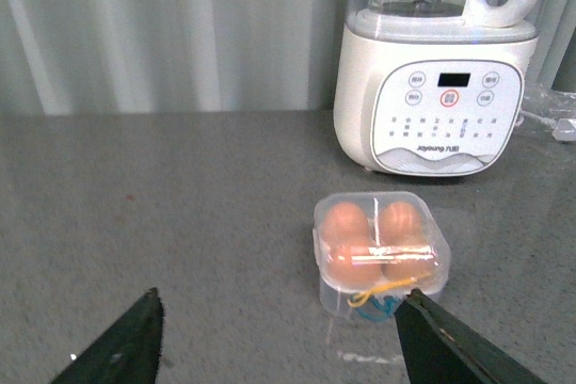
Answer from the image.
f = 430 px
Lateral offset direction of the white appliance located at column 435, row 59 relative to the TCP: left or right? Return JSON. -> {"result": "right"}
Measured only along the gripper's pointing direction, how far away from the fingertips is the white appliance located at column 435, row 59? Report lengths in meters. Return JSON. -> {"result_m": 0.375}
